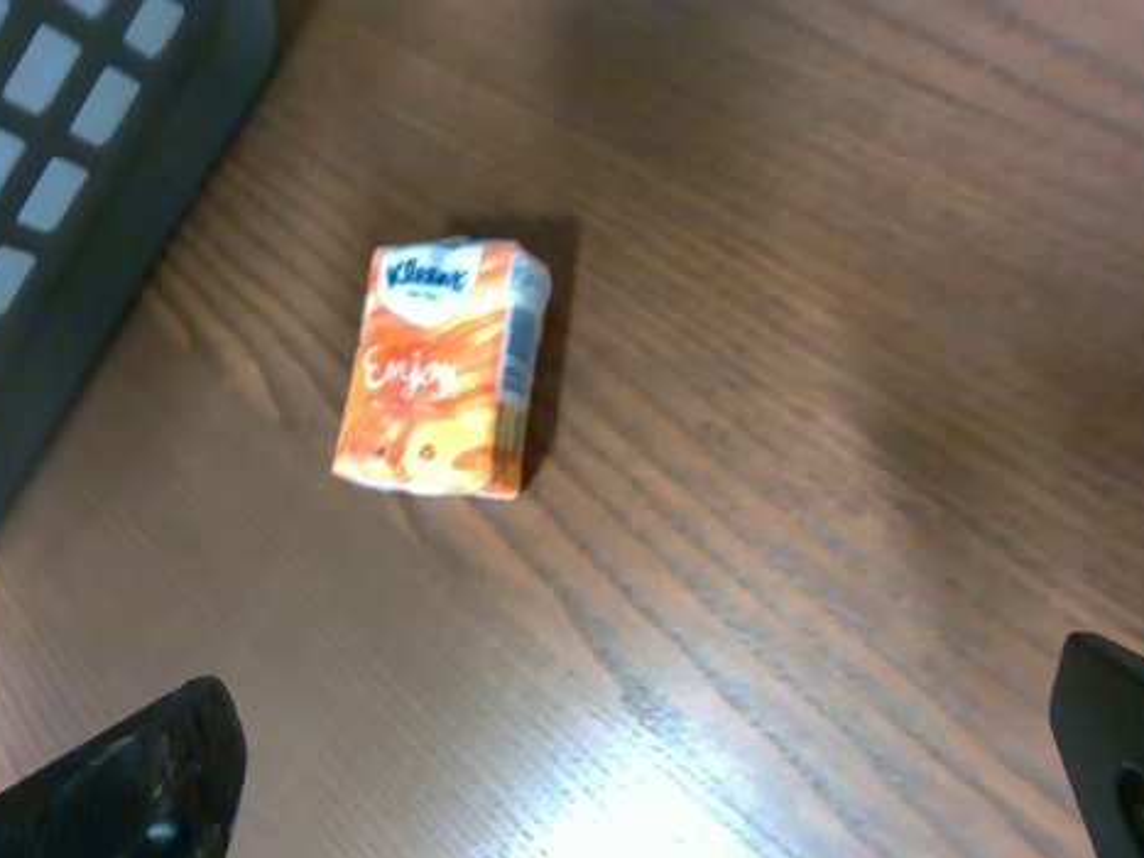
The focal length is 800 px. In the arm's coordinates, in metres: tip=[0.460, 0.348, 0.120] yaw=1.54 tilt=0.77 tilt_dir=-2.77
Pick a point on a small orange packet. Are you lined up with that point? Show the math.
Small orange packet: pixel (432, 432)
Spot straight below the gripper: (795, 688)
Offset right in the image ≈ -0.094 m
Offset up in the image ≈ 0.069 m
Image right, in the arm's axes = (cos(yaw), sin(yaw)) = (cos(1.54), sin(1.54)) = (0.031, 1.000)
Image up, in the arm's axes = (-sin(yaw), cos(yaw)) = (-1.000, 0.031)
Move = offset right · image right + offset up · image up = -0.094 · (0.031, 1.000) + 0.069 · (-1.000, 0.031) = (-0.072, -0.092) m
New position = tip + move = (0.460, 0.348) + (-0.072, -0.092) = (0.388, 0.256) m
Distance to move = √((-0.072)² + (-0.092)²) = 0.117 m
Lined up (within 0.02 m)? 0.117 ≥ 0.02, so no
